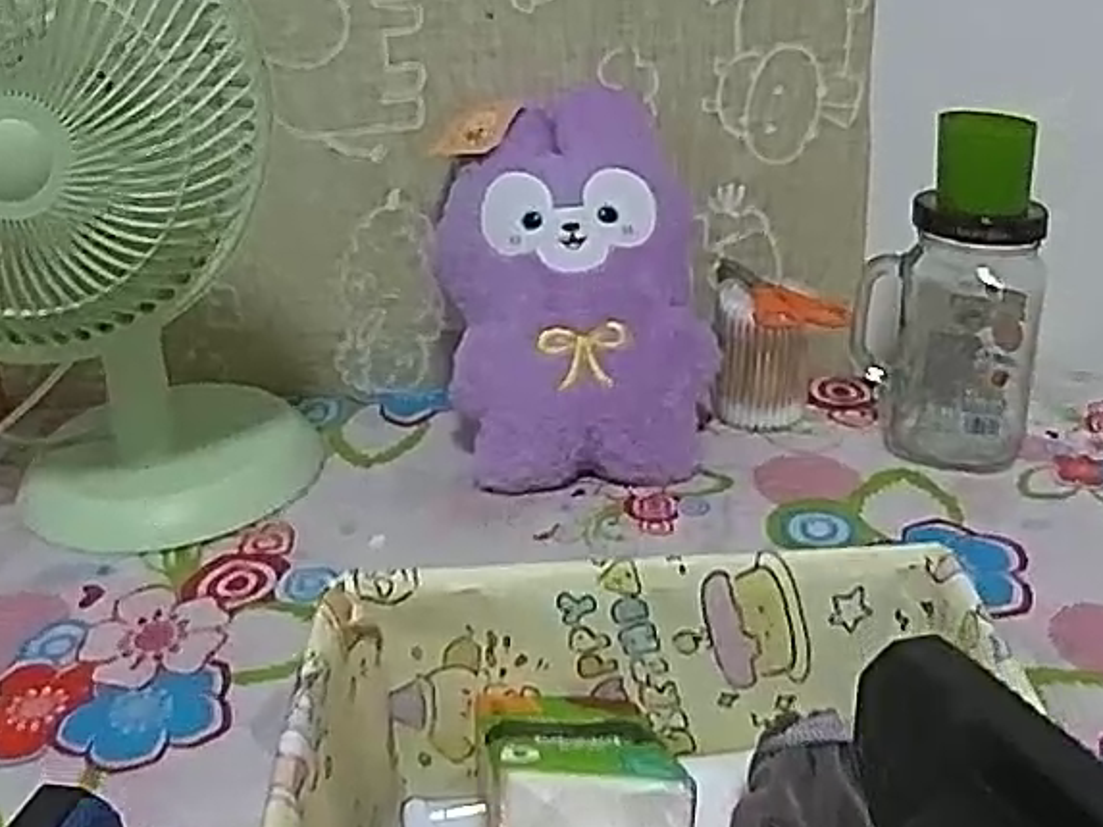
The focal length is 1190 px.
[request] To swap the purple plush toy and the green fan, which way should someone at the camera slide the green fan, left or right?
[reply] right
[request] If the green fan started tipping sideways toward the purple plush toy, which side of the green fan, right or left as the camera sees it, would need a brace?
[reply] right
